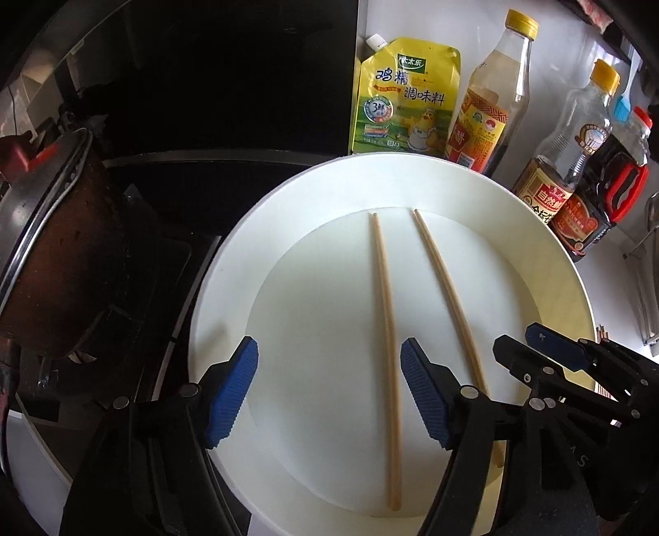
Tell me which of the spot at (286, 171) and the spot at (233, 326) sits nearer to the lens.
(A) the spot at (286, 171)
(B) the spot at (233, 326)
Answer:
(B)
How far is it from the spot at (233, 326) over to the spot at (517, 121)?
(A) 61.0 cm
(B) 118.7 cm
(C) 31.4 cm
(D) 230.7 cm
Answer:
(C)
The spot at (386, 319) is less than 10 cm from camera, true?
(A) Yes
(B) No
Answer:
(B)
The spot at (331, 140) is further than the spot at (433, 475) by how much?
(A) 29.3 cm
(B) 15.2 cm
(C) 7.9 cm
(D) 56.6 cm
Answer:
(B)
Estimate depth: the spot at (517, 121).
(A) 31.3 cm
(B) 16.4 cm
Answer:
(B)
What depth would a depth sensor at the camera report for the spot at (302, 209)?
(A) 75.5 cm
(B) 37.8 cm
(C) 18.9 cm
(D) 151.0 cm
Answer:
(C)
